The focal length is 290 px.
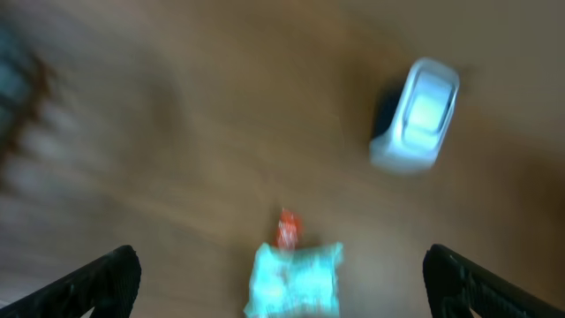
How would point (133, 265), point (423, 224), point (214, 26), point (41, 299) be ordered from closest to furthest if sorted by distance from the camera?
point (41, 299)
point (133, 265)
point (214, 26)
point (423, 224)

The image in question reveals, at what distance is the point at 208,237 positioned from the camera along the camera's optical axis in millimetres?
348

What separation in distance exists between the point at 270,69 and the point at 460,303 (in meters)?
0.37

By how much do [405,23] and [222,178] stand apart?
14.13 inches

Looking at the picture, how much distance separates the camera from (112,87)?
1.088ft

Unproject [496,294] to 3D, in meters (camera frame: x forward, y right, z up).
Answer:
(0.064, 0.048, -0.031)

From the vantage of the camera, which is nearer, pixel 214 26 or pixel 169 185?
pixel 169 185

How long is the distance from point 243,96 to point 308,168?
13.3 centimetres

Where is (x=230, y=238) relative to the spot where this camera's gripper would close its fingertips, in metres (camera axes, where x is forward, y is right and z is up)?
(0.262, -0.064, -0.064)

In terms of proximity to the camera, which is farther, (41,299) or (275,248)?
(275,248)

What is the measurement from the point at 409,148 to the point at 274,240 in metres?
0.23

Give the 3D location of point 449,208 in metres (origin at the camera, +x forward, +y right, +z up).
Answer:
(0.488, 0.286, -0.083)

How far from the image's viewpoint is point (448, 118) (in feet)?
1.33

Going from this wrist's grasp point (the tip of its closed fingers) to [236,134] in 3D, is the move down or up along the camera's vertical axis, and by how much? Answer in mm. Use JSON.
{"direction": "up", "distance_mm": 66}

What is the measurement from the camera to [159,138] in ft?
1.12

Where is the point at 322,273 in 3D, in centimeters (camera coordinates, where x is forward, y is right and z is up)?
(36.7, 5.1, -14.6)

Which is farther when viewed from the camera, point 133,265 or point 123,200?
point 123,200

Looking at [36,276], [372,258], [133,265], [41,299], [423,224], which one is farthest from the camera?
[423,224]

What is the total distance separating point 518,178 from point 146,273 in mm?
670

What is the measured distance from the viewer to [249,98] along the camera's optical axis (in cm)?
38.8

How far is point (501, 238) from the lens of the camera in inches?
20.62

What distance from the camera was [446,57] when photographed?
1.542ft

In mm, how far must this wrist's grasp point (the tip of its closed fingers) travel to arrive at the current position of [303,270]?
291

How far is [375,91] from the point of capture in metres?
0.46

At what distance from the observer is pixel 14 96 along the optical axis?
29.8cm

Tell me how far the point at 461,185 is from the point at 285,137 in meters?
0.34

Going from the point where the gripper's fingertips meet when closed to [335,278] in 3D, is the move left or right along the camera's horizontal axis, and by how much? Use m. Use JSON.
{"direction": "right", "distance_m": 0.072}
